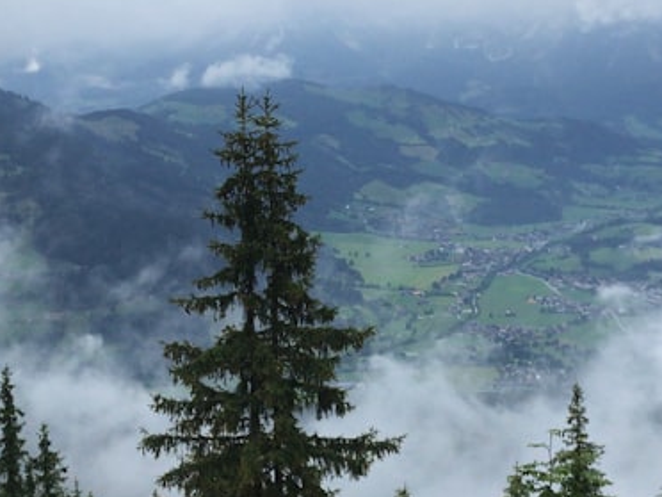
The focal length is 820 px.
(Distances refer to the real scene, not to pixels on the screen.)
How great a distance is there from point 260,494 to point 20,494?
31903 mm

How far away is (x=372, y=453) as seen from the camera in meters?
18.6

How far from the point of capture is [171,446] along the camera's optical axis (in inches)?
748

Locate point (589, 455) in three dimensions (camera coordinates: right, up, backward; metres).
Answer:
(3.90, -3.09, -12.47)

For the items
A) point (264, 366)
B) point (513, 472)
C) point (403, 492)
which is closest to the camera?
point (513, 472)

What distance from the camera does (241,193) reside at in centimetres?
1767

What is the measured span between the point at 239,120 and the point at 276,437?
263 inches

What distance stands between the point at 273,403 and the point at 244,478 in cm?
151

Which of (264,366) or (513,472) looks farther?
(264,366)

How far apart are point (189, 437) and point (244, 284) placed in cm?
366

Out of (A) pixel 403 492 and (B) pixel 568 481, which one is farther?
(A) pixel 403 492

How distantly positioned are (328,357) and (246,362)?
2.00 m

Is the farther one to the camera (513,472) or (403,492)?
(403,492)

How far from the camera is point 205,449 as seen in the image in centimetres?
1862

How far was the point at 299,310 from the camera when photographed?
17963 mm

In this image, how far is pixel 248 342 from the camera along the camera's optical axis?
17741 millimetres

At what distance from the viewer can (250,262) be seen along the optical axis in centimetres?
1752

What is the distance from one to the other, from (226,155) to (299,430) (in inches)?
237

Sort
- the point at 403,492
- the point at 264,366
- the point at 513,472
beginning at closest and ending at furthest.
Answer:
the point at 513,472
the point at 264,366
the point at 403,492

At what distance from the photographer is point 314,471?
1811 cm

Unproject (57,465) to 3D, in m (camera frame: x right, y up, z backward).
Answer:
(-16.29, -12.94, -51.47)

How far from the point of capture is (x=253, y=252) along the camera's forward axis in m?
17.3

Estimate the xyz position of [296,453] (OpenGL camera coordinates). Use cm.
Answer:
(-70, -428, -1774)
